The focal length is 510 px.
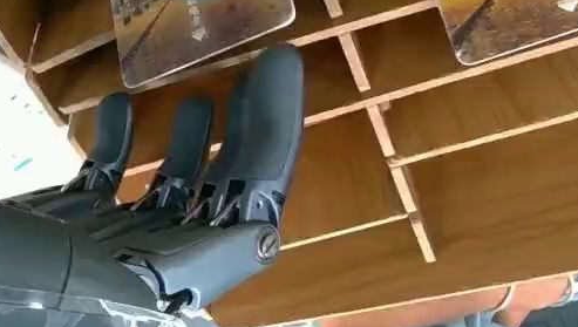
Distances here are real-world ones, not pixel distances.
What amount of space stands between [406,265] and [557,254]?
52 mm

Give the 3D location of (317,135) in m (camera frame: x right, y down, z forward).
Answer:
(0.011, -0.012, 0.220)

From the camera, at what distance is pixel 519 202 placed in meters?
0.205

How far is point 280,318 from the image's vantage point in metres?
0.217

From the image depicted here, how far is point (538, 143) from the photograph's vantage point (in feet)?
0.699

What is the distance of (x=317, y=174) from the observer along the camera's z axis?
0.210m

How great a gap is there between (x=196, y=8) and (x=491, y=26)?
77mm

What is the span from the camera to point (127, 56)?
14.2cm

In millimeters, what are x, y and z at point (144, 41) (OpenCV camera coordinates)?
(-42, -35, 141)

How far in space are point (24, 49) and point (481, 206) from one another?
0.179m

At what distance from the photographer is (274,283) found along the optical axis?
22.5 cm

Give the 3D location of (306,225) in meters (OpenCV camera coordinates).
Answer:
(0.006, 0.024, 0.201)

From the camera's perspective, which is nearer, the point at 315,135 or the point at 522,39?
the point at 522,39

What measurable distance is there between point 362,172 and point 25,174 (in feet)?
0.726

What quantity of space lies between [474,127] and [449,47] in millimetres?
28

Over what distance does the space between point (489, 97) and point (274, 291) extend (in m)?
0.116

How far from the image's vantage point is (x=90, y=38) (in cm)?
15.4

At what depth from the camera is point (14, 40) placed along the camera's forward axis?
15.5 centimetres

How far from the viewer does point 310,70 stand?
0.578ft

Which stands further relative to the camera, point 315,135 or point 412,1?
point 315,135
